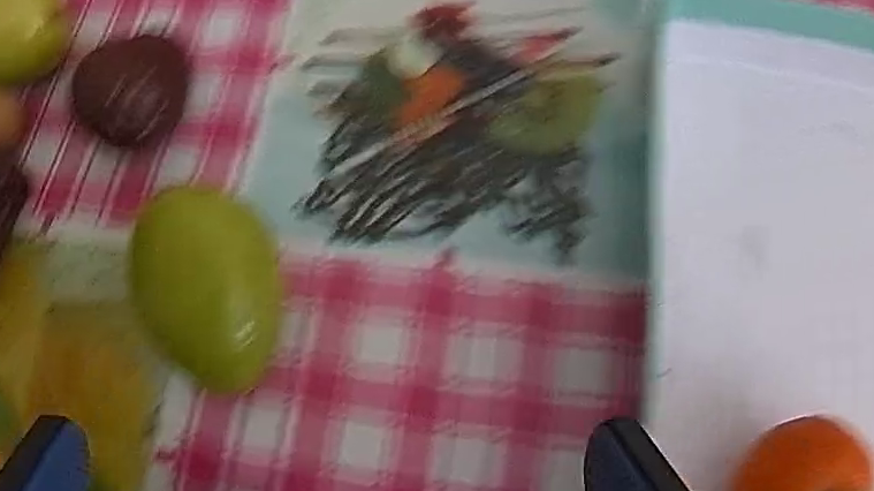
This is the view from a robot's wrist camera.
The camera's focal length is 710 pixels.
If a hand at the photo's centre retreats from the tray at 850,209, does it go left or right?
Left
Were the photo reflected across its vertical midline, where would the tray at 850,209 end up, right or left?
Left
